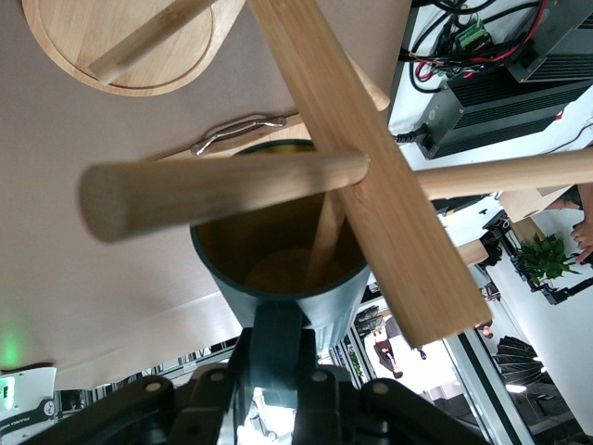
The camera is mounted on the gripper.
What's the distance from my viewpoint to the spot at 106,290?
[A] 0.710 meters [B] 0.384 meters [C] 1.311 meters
A
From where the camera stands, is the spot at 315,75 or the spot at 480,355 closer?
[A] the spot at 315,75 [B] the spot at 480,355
A
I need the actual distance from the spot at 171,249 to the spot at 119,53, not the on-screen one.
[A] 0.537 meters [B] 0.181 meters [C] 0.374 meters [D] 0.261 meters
A
